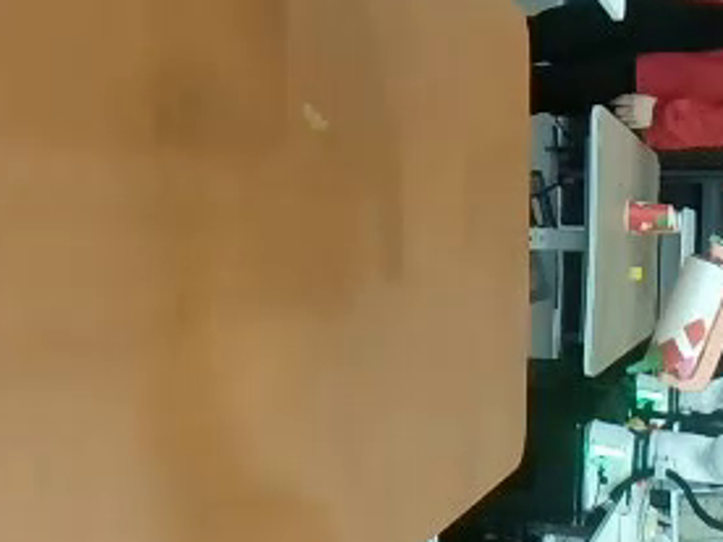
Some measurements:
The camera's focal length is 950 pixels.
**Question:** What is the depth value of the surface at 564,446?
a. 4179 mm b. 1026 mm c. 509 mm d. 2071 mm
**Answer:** d

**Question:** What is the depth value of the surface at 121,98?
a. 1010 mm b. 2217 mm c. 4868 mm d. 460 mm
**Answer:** d

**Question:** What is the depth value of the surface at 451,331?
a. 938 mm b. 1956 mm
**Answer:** a

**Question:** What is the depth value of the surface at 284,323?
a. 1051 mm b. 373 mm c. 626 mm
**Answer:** c

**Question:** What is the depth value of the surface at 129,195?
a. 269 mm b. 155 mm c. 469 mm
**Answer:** c

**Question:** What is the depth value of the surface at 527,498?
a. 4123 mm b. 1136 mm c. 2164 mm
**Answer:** c

